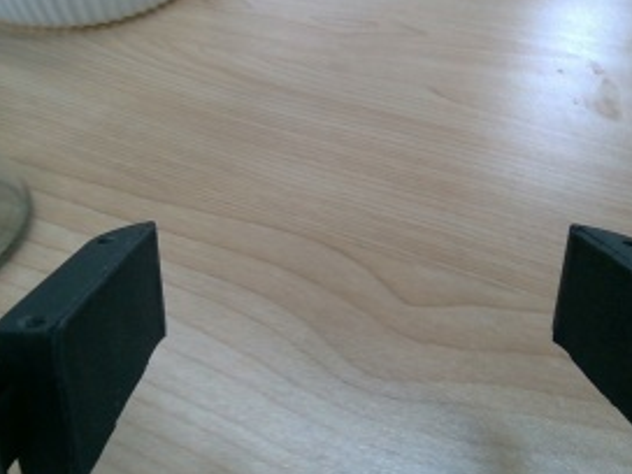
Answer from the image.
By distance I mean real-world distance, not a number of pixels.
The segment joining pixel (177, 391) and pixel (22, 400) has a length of 6.6 centimeters.
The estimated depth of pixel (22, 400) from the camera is 6.5 centimeters.
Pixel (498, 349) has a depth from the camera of 13.4 centimeters.
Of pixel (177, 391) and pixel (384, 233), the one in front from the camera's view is pixel (177, 391).
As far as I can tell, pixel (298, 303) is 14.6 centimeters from the camera.
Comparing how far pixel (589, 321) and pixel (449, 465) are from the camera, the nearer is pixel (589, 321).
